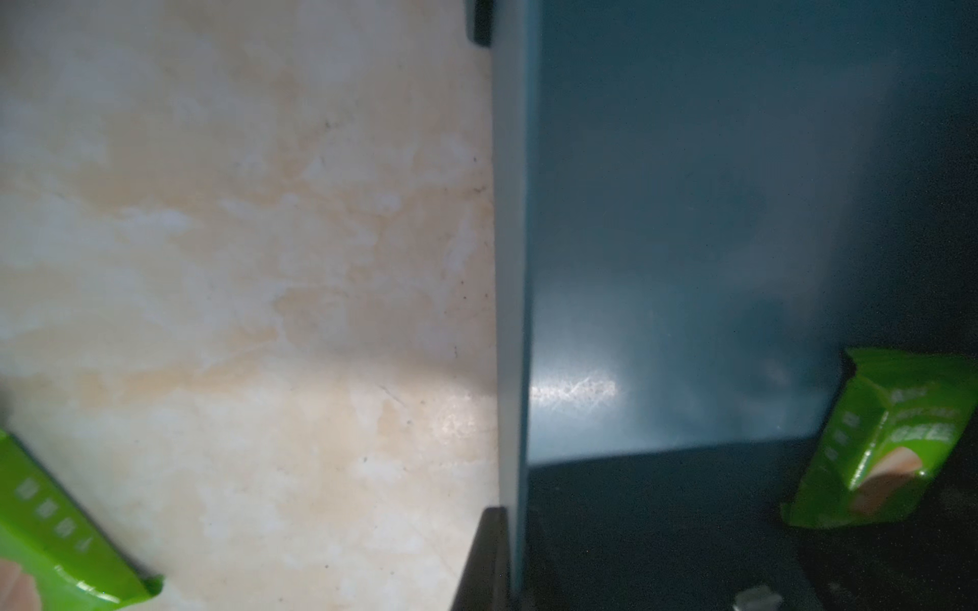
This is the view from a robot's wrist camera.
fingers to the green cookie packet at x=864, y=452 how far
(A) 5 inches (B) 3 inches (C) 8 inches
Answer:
(A) 5 inches
